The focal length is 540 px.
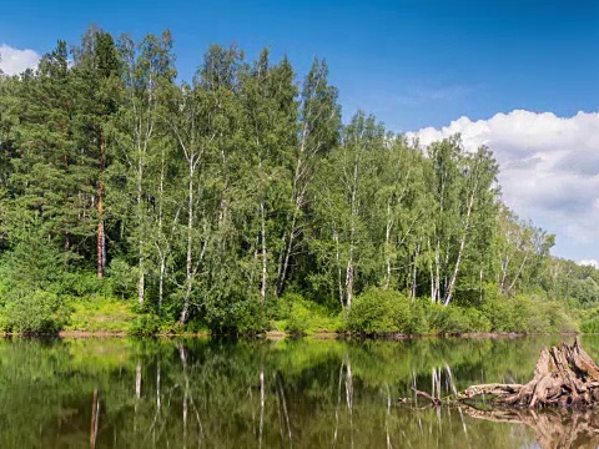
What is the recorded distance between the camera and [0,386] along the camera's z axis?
16.7m

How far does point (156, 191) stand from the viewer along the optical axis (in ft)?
127

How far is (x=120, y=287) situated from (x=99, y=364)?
19.2m

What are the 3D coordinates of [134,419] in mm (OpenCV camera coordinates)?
(-3766, 4450, 12366)

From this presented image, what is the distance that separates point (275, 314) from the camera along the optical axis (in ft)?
137

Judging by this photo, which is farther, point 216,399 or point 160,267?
point 160,267

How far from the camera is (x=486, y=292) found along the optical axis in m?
53.4

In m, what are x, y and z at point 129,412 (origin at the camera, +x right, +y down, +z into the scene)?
(-4.11, 4.53, 13.09)

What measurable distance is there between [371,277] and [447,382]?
27712 millimetres

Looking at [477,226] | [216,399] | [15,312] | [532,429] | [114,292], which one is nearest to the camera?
[532,429]

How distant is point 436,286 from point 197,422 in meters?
42.9

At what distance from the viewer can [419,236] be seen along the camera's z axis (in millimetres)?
47736

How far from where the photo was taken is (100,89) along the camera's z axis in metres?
42.5

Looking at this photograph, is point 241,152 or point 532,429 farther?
point 241,152

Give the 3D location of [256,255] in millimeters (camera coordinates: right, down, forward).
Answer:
(-3222, 2290, 40705)

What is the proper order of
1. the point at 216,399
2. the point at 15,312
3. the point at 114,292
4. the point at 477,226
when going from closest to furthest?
the point at 216,399 → the point at 15,312 → the point at 114,292 → the point at 477,226

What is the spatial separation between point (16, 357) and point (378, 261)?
28.5m

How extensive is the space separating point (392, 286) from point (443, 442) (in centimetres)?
3571

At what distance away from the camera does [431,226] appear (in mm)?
47990

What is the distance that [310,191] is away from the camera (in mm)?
45223

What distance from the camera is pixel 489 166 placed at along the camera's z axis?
174ft

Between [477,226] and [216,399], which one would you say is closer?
[216,399]

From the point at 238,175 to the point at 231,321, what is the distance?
1106 cm
